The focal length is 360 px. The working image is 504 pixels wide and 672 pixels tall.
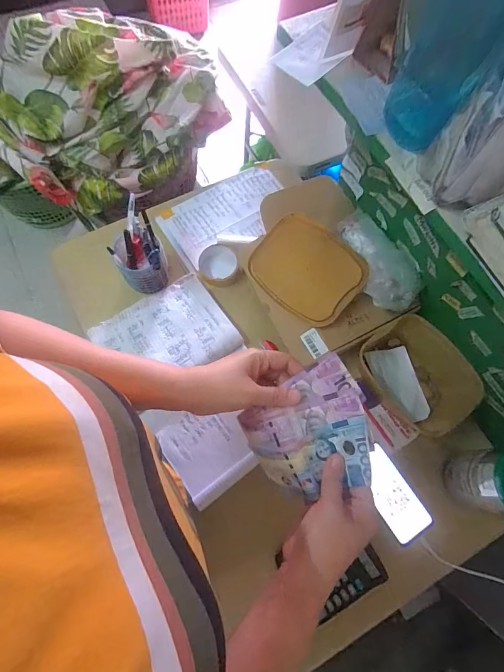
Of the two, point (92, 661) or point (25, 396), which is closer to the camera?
point (92, 661)

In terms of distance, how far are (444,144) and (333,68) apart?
21.3 centimetres

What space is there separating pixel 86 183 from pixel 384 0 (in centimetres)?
65.1

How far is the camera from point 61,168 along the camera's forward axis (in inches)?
32.35

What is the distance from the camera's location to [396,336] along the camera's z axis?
0.698 m

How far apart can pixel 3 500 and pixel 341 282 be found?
585 millimetres

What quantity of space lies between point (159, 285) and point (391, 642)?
4.202 feet

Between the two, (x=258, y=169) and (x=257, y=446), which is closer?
(x=257, y=446)

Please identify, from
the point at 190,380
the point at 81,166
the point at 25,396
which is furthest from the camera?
the point at 81,166

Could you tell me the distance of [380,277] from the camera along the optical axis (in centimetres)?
61.2

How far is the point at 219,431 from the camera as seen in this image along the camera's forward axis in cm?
64.8

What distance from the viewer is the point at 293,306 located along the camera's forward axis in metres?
0.666

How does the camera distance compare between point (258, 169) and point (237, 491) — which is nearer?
point (237, 491)

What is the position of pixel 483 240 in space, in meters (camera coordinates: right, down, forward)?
(0.238, -0.098, 0.371)

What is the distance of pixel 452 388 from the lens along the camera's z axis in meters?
0.651

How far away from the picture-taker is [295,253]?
2.200 ft

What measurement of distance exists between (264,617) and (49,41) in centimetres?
104.9

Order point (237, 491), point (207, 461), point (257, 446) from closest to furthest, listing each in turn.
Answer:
point (257, 446), point (207, 461), point (237, 491)

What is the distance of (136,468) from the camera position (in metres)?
0.242

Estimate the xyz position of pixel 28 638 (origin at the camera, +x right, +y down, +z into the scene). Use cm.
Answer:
(-9.1, 12.3, 14.7)

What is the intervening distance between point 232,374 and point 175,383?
57mm

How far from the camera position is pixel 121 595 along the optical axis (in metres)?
0.190

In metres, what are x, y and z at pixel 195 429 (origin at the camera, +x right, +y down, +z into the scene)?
(-0.101, 0.168, 0.652)
